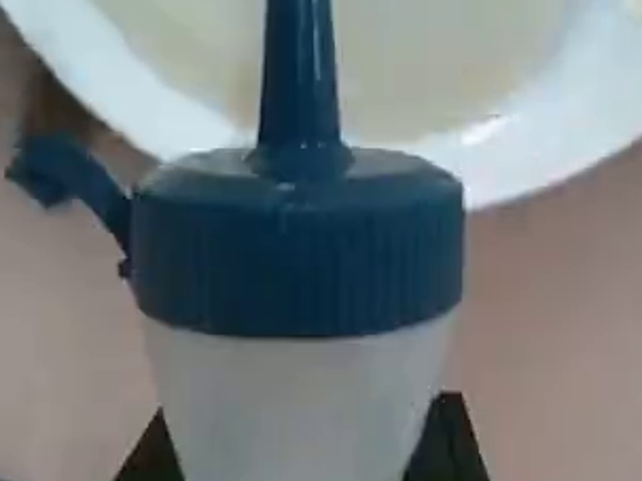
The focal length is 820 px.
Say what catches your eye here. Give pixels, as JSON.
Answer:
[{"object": "transparent sauce bottle", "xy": [299, 399]}]

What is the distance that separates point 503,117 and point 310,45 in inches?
4.23

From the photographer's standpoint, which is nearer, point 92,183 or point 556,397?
point 92,183

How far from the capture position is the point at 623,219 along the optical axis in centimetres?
24.8

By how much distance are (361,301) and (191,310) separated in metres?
0.020

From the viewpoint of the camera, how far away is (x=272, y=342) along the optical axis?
9.5 cm

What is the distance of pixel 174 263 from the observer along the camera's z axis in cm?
9.7

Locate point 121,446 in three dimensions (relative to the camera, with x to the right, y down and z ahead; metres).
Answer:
(-0.063, 0.065, 0.272)

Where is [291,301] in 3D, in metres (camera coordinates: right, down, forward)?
(-0.003, 0.007, 0.093)

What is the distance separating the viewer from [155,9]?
175 millimetres

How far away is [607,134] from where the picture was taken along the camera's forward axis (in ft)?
0.644

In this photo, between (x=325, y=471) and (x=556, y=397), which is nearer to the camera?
(x=325, y=471)

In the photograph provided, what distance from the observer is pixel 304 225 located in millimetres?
91

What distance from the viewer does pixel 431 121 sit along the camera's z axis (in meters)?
0.200

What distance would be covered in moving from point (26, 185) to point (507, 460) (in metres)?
0.206

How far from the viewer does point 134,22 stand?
173 mm

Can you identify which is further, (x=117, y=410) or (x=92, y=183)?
(x=117, y=410)

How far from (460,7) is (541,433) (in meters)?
0.181
